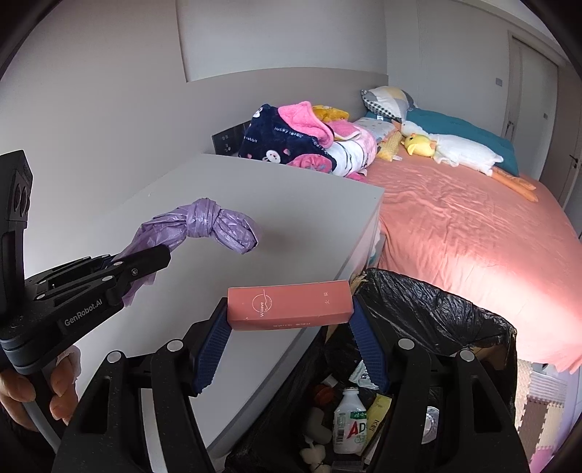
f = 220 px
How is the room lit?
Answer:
Bright and fairly even
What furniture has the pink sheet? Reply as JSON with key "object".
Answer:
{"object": "bed"}
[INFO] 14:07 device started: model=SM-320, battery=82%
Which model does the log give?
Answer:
The log gives the model as SM-320.
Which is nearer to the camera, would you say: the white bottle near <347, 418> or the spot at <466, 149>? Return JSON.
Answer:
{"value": "white bottle near <347, 418>"}
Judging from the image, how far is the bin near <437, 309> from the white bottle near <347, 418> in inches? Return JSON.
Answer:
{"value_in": 10.0}
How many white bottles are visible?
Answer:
One
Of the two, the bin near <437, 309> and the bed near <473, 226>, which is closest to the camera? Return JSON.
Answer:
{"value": "bin"}
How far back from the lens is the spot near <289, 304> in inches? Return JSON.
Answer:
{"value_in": 4.3}
